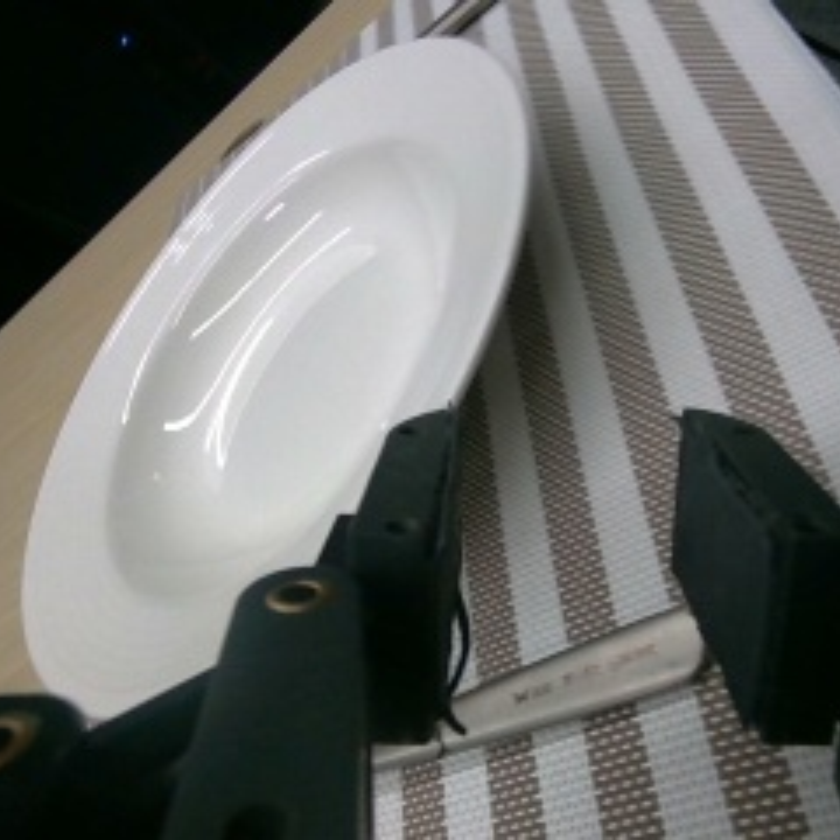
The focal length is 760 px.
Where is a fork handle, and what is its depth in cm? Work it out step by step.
Pixel: (586, 673)
Endpoints: (524, 669), (547, 727)
Size in pixels = √((547 − 524)² + (727 − 669)²) = 62 px
True size ≈ 1.1 cm
Distance from the camera = focal length × true size / size in pixels = 760 × 1.1 / 62 = 13.5 cm
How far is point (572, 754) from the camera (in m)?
0.138
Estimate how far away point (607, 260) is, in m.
0.192
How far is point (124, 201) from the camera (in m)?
1.715
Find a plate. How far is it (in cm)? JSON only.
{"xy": [288, 351], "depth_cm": 26.9}
